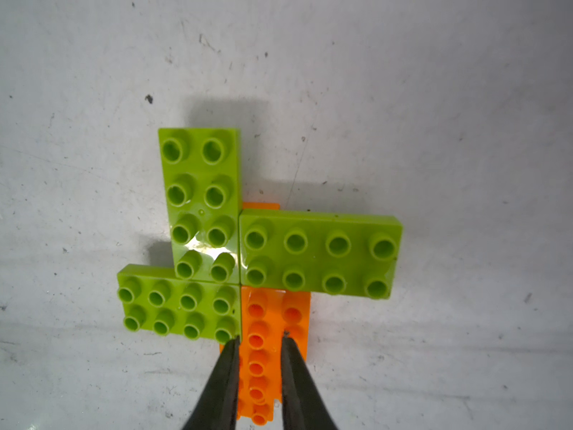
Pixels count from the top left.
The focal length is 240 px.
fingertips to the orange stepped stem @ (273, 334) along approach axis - 0.7 inches
